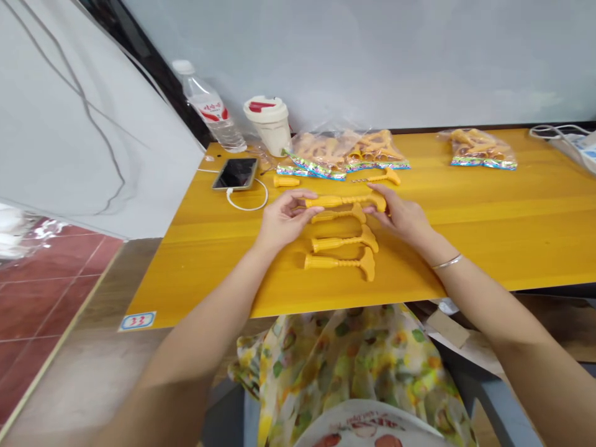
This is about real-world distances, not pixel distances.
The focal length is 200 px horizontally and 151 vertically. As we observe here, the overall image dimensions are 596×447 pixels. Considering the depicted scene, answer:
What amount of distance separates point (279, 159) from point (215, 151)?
20.1cm

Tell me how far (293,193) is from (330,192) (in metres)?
0.17

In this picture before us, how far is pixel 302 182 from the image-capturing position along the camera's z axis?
18.66 inches

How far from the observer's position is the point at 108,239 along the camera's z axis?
5.391 feet

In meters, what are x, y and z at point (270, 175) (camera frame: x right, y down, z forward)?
(-0.063, -0.155, 0.511)

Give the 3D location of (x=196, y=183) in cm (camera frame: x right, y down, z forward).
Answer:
(-21.9, -12.0, 51.0)

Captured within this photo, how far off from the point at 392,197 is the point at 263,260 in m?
0.22

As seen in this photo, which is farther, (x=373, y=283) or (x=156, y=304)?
(x=156, y=304)

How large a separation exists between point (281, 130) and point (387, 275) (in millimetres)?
464

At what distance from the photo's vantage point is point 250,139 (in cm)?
58.7

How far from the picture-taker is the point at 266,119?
42.4cm

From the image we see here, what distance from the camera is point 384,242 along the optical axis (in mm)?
341

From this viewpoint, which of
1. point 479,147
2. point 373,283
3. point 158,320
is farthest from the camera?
point 479,147

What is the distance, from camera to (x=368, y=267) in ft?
1.01

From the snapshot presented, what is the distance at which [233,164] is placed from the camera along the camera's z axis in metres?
0.64

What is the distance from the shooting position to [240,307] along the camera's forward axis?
0.29m

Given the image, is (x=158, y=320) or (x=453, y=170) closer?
(x=158, y=320)

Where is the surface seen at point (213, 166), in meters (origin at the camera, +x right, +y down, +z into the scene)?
(-0.197, -0.185, 0.542)

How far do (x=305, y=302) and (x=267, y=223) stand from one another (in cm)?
16.8

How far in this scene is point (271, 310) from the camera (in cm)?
31.6

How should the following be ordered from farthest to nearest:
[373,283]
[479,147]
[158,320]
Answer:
1. [479,147]
2. [158,320]
3. [373,283]

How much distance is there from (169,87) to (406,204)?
593mm
